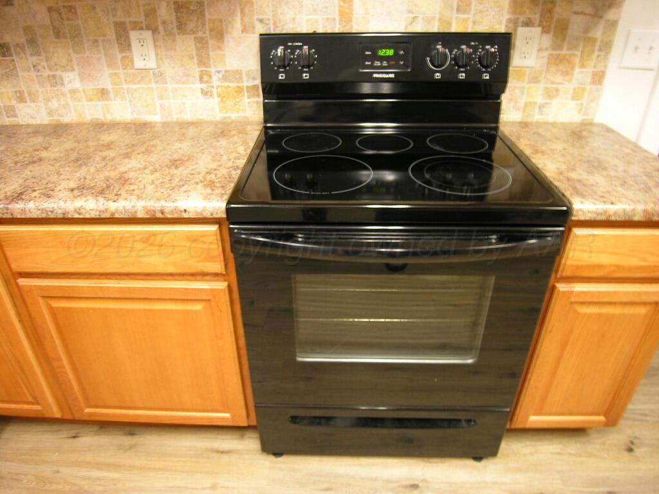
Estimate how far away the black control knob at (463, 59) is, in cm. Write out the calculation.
Edge pixels: (462, 46), (462, 69)
Physical size ~ 6.9 cm
Size in pixels = 69 - 46 = 23 px
Focal length ~ 460 px
Distance from the camera = focal length * physical size / size in pixels = 460 * 6.9 / 23 = 138.0 cm
